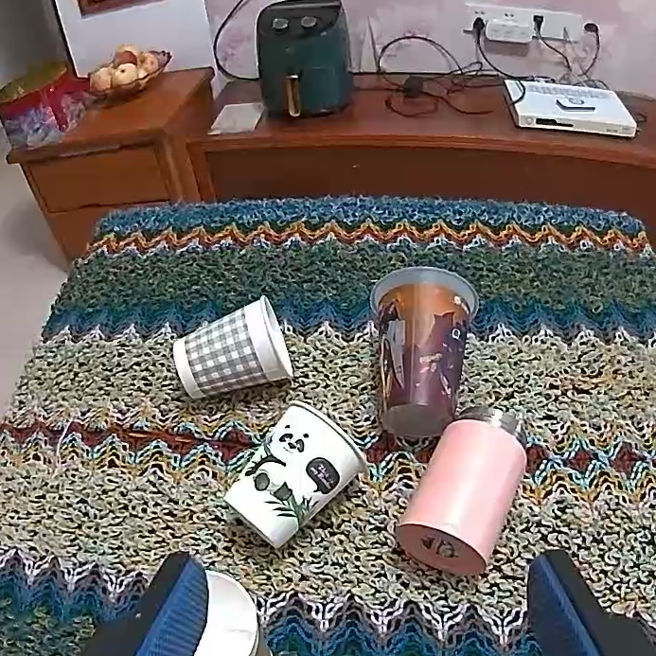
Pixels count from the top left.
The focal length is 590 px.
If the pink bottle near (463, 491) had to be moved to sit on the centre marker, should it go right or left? Left
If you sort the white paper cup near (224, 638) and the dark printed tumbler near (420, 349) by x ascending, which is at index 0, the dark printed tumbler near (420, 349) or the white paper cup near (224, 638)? The white paper cup
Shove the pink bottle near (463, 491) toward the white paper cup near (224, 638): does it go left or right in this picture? Left
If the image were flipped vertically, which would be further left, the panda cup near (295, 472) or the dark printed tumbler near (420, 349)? The panda cup
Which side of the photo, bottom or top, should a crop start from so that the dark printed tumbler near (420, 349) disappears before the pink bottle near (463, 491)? Top
